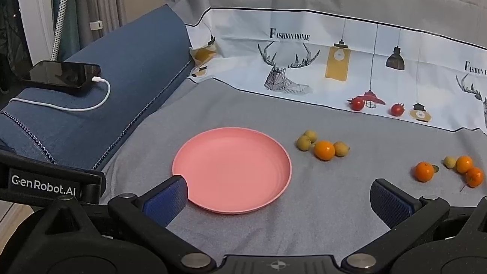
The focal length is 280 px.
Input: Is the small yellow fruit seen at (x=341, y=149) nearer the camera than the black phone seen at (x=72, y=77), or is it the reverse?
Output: The black phone
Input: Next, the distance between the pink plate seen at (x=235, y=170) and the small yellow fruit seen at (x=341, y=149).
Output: 20.3 cm
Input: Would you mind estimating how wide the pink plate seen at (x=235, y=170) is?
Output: 19.9 cm
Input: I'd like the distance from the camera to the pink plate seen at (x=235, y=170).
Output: 47.5 cm
